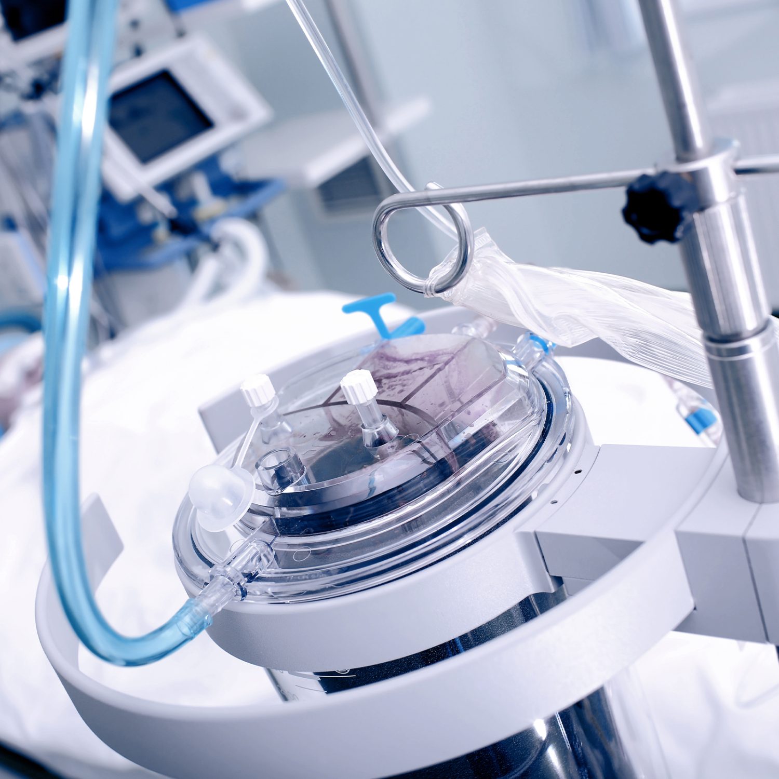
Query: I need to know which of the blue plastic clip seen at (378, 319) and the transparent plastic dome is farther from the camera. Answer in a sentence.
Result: Seen from the camera, of the blue plastic clip seen at (378, 319) and the transparent plastic dome the further one is the blue plastic clip.
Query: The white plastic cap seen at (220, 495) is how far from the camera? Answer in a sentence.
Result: The camera's distance to the white plastic cap seen at (220, 495) comes out to 37.7 cm.
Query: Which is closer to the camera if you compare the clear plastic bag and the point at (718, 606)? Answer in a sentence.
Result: Of the point at (718, 606) and the clear plastic bag, the one nearer the lens is the point at (718, 606).
